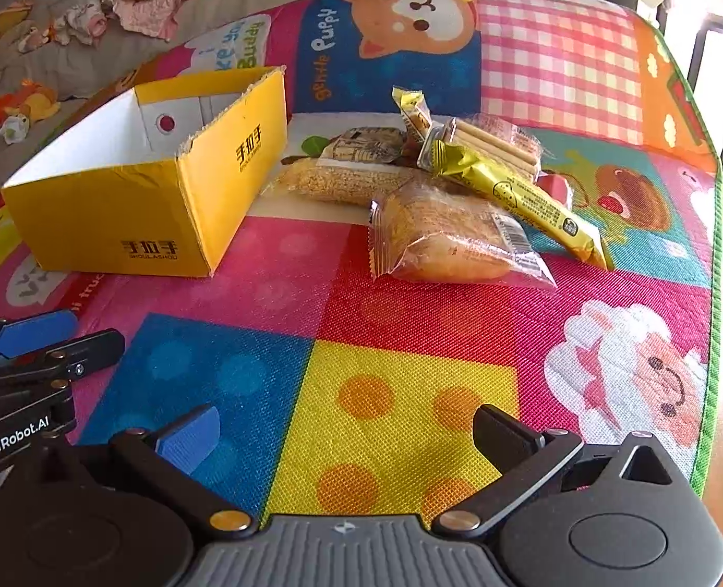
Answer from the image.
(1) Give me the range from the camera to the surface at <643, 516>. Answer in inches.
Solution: 1.8 in
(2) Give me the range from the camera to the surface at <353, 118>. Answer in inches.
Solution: 14.6 in
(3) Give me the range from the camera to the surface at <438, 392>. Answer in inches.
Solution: 6.5 in
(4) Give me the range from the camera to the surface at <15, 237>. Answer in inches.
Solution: 10.2 in
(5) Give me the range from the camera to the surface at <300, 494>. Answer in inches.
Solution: 5.2 in
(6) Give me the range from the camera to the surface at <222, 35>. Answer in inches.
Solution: 15.3 in
